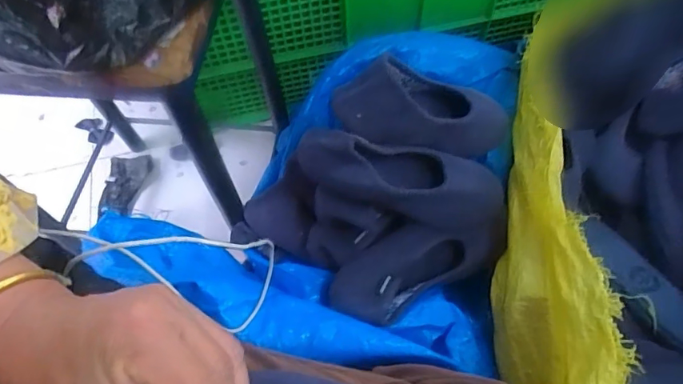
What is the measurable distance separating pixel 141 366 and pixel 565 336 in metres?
0.379

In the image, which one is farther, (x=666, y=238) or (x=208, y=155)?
(x=666, y=238)

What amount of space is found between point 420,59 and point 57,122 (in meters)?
0.823

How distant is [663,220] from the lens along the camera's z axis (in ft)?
2.087

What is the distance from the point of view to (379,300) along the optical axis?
53.5cm

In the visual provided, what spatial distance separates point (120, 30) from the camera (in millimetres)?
359

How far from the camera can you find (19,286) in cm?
24.3

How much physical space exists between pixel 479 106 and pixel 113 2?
1.364 ft

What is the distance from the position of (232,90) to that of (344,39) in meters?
0.243

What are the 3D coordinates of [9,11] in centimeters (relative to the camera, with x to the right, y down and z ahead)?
(-21.2, -11.6, 30.5)

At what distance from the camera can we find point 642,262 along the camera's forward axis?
23.63 inches

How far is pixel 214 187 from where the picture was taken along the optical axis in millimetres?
577

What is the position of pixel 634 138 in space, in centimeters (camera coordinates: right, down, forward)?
(43.9, -8.1, 71.2)

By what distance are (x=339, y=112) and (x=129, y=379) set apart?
1.193 ft

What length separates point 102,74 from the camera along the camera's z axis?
0.366 meters

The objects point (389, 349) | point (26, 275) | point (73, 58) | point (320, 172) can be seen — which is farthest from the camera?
point (320, 172)

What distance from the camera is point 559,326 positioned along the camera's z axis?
1.487 ft

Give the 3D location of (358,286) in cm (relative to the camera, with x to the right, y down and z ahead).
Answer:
(2.0, 10.8, 54.1)

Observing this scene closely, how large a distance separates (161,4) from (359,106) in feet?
0.704

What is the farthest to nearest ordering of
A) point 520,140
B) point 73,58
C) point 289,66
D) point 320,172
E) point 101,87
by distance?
point 289,66, point 520,140, point 320,172, point 101,87, point 73,58

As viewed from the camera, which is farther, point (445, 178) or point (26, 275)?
point (445, 178)

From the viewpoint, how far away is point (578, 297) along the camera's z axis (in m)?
0.449

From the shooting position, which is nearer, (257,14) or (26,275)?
(26,275)
